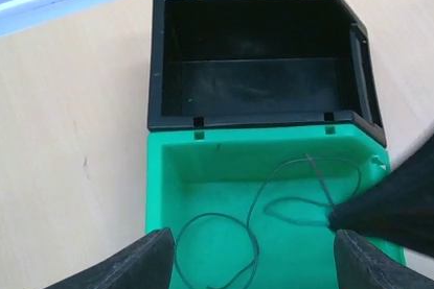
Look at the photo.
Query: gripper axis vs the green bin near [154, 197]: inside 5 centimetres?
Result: No
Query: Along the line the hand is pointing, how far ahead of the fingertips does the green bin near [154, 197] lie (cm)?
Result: 8.0
